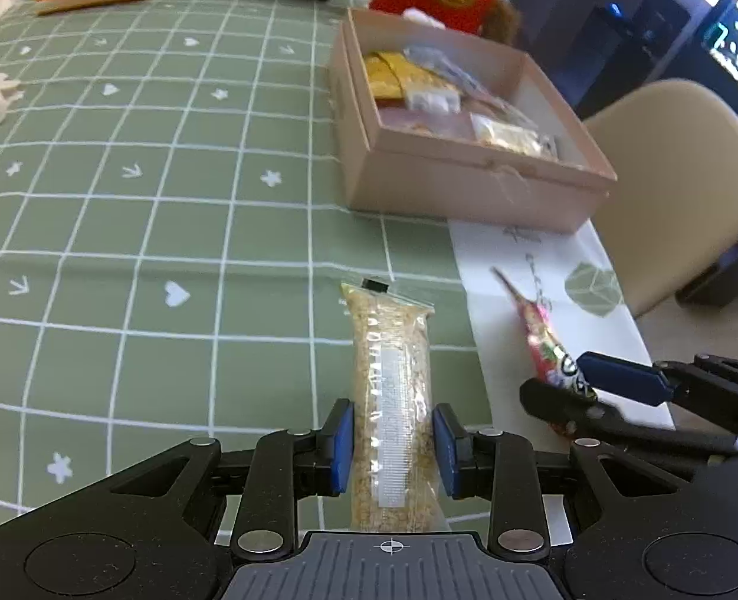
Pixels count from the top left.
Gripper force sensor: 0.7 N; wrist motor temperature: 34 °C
Q: Compared with the surface at (56, 455), is the green checked tablecloth at (153, 248) farther from the camera?
A: Yes.
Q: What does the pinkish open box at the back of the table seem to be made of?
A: Probably cardboard
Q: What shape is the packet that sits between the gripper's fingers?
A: It is long and narrow, like a slim tube.
Q: Work out which of the surface at (710, 291) and the surface at (276, 235) is closer to the camera.
A: surface at (276, 235)
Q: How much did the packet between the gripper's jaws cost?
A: The photo can't tell me that
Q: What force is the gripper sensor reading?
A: 0.7 N
